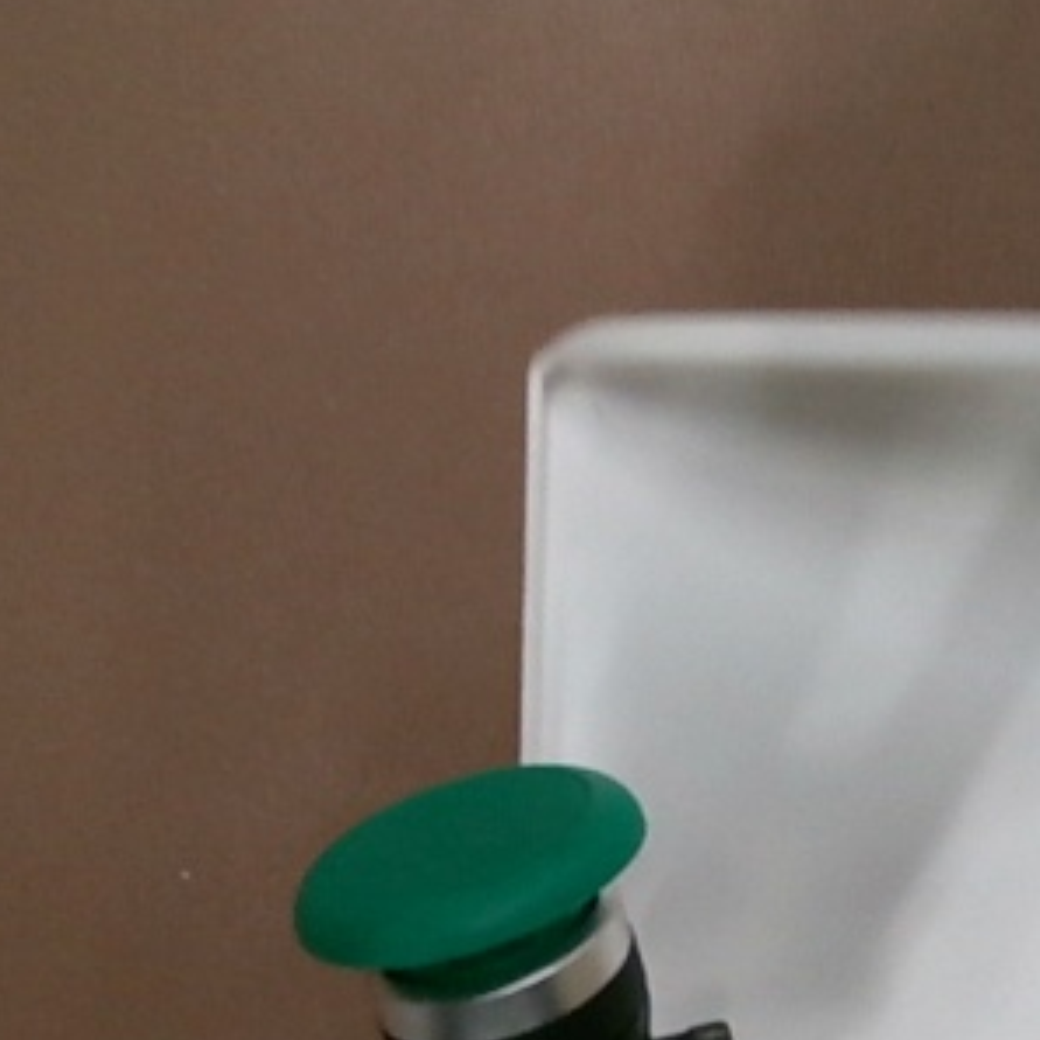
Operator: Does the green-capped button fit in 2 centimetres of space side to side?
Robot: No.
